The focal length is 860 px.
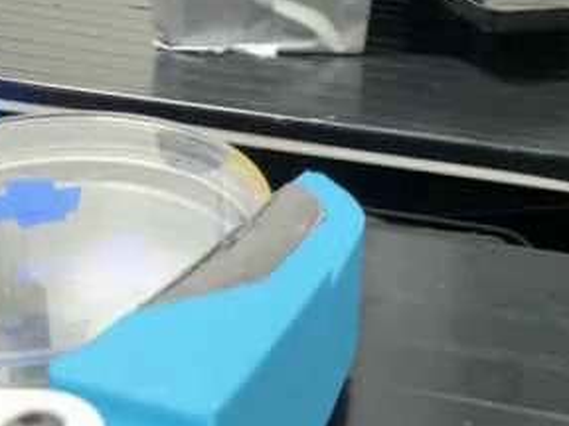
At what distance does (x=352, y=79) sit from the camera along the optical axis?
33.1 centimetres

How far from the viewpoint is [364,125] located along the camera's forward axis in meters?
0.296

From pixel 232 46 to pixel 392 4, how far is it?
0.102 m

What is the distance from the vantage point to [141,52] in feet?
1.138

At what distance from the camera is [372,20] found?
38.8 centimetres

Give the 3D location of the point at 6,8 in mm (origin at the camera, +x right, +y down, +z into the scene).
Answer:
(-125, -93, 386)

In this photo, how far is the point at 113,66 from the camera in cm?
33.4

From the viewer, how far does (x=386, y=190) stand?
0.976ft

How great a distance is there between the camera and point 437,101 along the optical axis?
316 mm

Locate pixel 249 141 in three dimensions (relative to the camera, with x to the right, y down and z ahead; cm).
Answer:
(-1.2, -2.6, 30.4)

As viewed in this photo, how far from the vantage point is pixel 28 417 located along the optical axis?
71 millimetres

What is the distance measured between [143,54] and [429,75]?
0.380ft

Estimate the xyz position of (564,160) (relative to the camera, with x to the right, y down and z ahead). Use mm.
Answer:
(93, -17, 283)

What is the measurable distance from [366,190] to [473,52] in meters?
0.102

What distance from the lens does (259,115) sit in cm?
30.2
